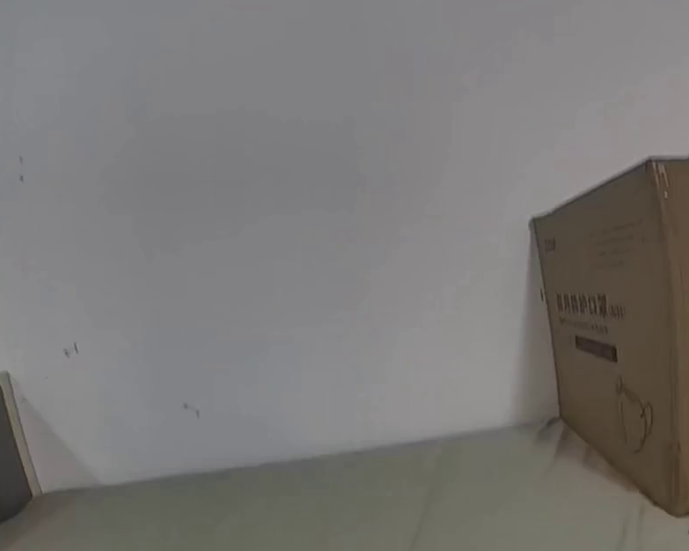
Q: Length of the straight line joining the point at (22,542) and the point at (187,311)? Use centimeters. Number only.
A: 69
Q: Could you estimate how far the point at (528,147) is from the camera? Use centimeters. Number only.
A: 119
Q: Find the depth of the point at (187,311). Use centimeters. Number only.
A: 124
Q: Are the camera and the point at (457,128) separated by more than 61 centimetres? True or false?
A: True
